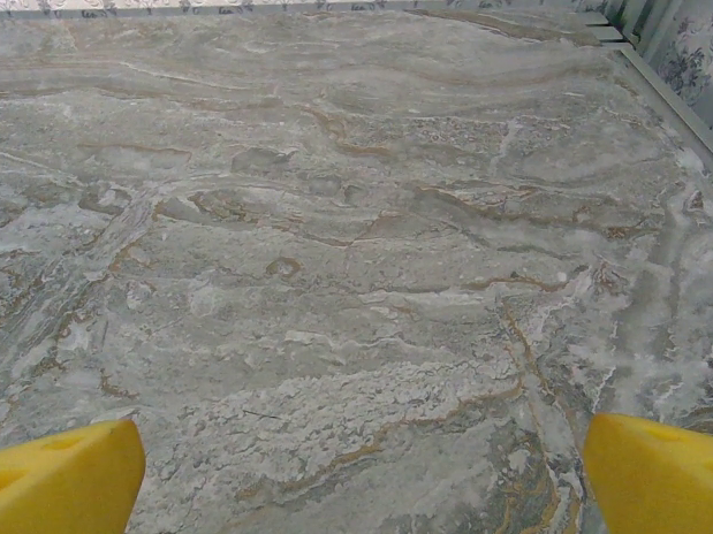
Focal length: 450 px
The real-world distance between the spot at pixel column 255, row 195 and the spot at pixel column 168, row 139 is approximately 73 mm.
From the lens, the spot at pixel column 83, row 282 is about 196 mm away.
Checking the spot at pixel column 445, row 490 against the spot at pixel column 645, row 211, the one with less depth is the spot at pixel column 445, row 490.
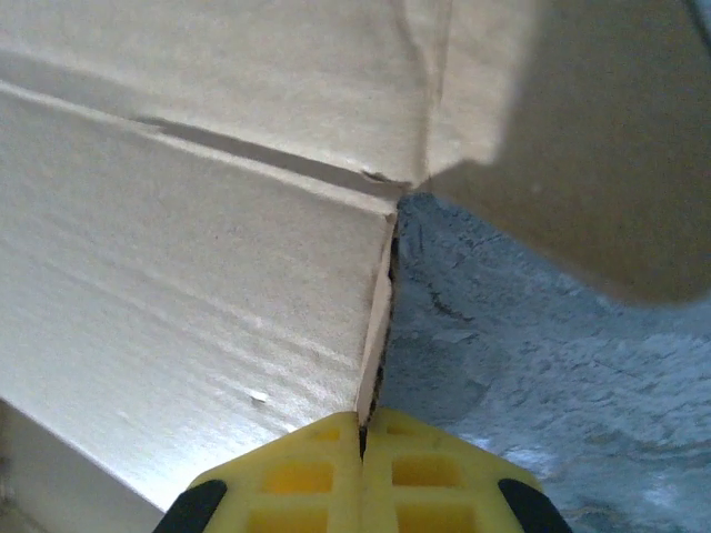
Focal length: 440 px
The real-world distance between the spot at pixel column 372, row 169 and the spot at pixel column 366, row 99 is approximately 25 mm.
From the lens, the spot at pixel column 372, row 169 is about 160 mm away.
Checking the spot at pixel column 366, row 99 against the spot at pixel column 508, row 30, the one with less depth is the spot at pixel column 508, row 30.
